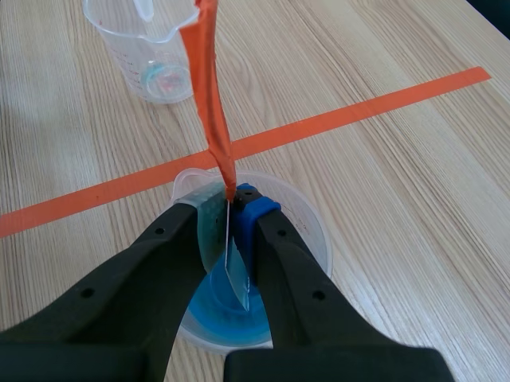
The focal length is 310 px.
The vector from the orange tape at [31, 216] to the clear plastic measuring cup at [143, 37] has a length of 17.5 cm.
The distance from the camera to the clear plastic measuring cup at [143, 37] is 25.8 cm.
